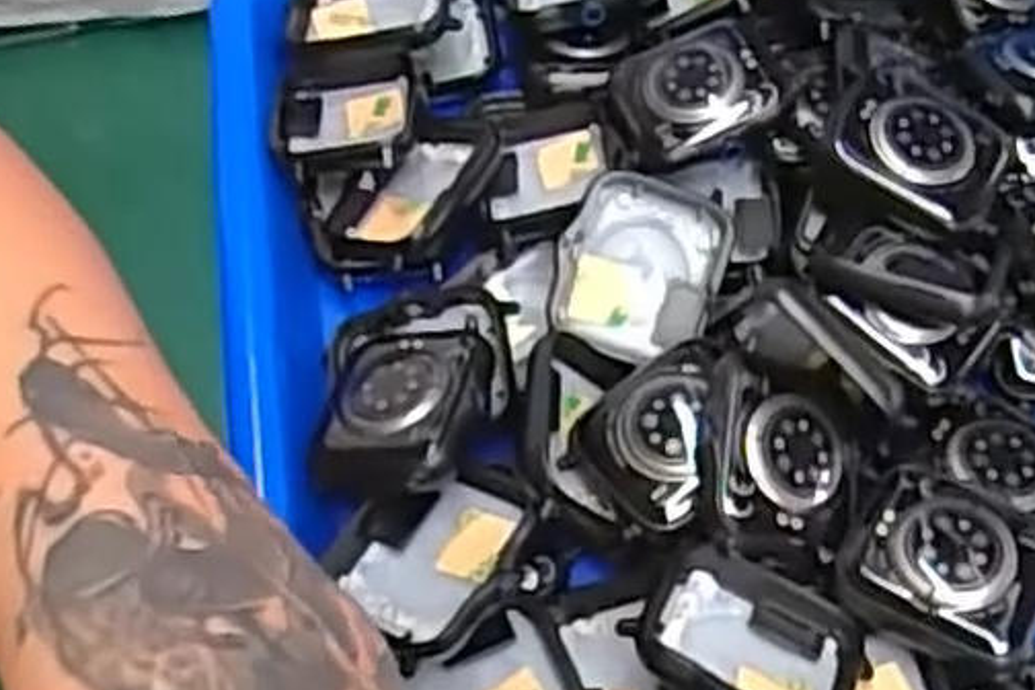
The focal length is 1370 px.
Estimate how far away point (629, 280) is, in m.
0.321
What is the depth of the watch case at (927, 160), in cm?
32.6
